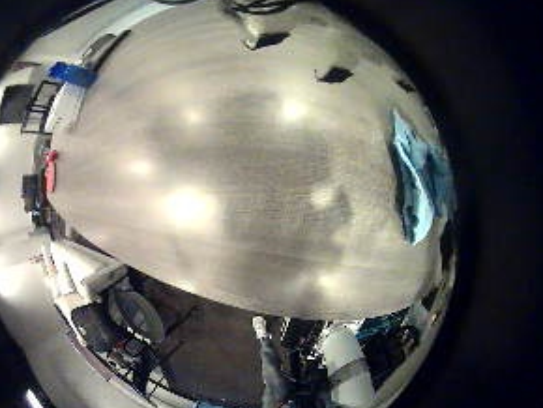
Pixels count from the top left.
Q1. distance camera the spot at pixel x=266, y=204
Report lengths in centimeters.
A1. 18.2cm

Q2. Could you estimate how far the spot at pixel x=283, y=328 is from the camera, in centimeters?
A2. 69.8cm

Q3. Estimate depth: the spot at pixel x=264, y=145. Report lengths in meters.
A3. 0.181m

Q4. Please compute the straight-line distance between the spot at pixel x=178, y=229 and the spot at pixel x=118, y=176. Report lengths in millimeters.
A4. 171mm

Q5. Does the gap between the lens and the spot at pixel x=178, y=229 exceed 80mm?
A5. Yes

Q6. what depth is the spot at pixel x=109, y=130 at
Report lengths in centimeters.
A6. 15.1cm

